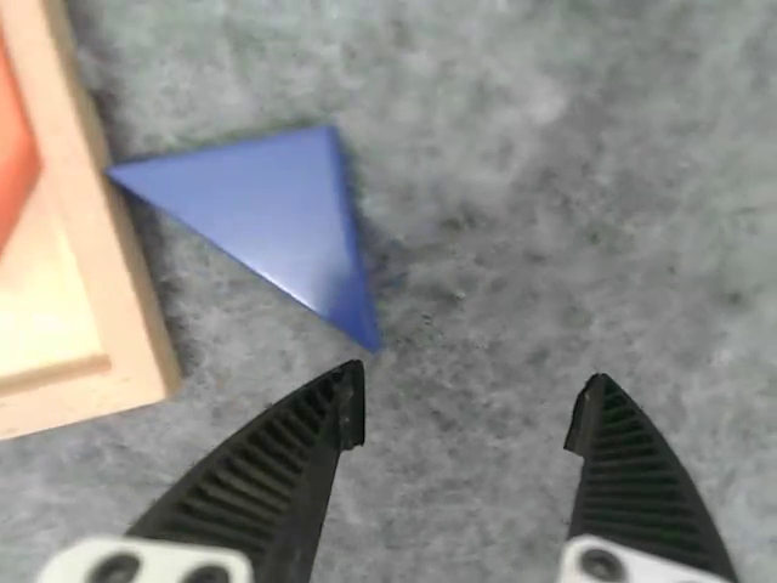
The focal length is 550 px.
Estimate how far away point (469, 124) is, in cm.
12.2
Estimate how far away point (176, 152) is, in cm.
12.2
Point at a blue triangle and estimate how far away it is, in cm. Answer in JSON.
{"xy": [268, 199], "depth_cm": 11.6}
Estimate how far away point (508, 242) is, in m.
0.127
